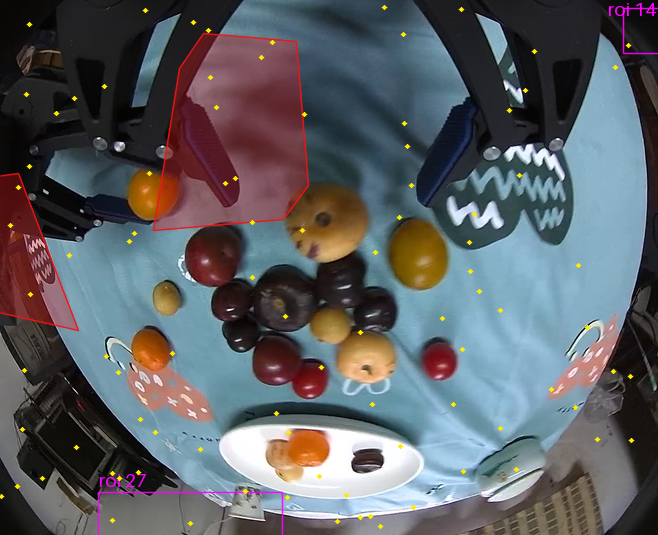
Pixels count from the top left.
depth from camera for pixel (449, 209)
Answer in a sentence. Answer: I'd estimate 14.5 cm.
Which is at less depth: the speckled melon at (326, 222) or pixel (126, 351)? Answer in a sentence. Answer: The speckled melon at (326, 222) is the nearer one.
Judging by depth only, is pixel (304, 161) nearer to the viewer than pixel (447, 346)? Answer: yes
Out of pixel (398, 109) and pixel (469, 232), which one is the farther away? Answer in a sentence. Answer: Pixel (469, 232) is the farther one.
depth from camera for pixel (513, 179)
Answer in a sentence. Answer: The camera is 13.0 cm from pixel (513, 179).
